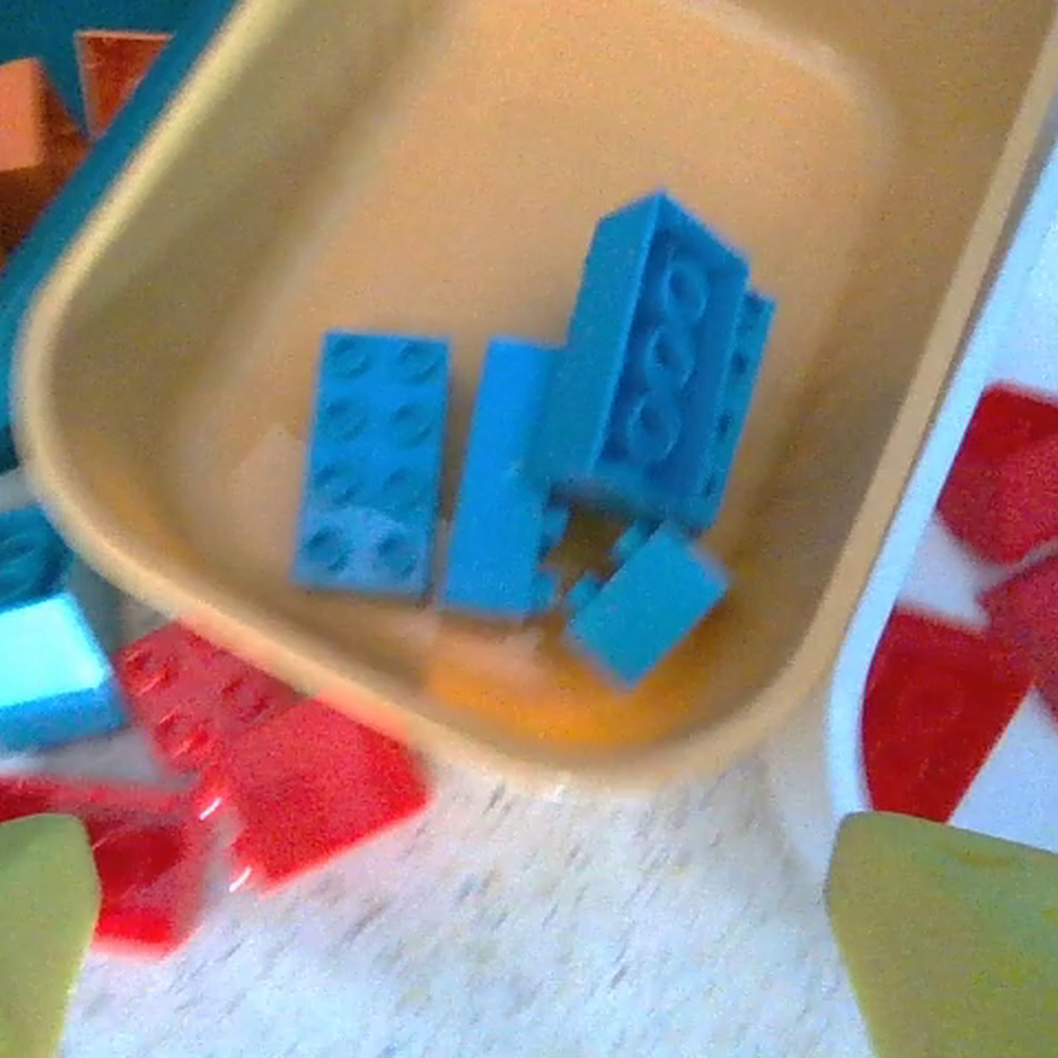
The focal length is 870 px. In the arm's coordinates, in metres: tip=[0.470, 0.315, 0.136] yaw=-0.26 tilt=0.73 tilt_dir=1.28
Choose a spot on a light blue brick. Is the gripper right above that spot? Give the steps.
Light blue brick: at (382, 391)
Spot straight below the gripper: (444, 816)
Gap right in the picture ≈ -0.015 m
Gap up in the picture ≈ 0.098 m
Picture right, in the arm's axes = (cos(yaw), sin(yaw)) = (cos(-0.26), sin(-0.26)) = (0.966, -0.257)
Picture up, in the arm's axes = (-sin(yaw), cos(yaw)) = (0.257, 0.966)
Move = gap right × picture right + gap up × picture up = -0.015 × (0.966, -0.257) + 0.098 × (0.257, 0.966) = (0.011, 0.099) m
Target = tip + move = (0.470, 0.315) + (0.011, 0.099) = (0.481, 0.414) m
Length of the move = √(0.011² + 0.099²) = 0.100 m
Lined up (within 0.02 m)? 0.100 ≥ 0.02, so no
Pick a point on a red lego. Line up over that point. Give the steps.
Red lego: at (1028, 479)
Spot straight below the gripper: (444, 816)
Gap right in the picture ≈ 0.137 m
Gap up in the picture ≈ 0.075 m
Picture right, in the arm's axes = (cos(yaw), sin(yaw)) = (cos(-0.26), sin(-0.26)) = (0.966, -0.257)
Picture up, in the arm's axes = (-sin(yaw), cos(yaw)) = (0.257, 0.966)
Move = gap right × picture right + gap up × picture up = 0.137 × (0.966, -0.257) + 0.075 × (0.257, 0.966) = (0.152, 0.037) m
Target = tip + move = (0.470, 0.315) + (0.152, 0.037) = (0.622, 0.352) m
Length of the move = √(0.152² + 0.037²) = 0.156 m
Lined up already (within 0.02 m)? 0.156 ≥ 0.02, so no
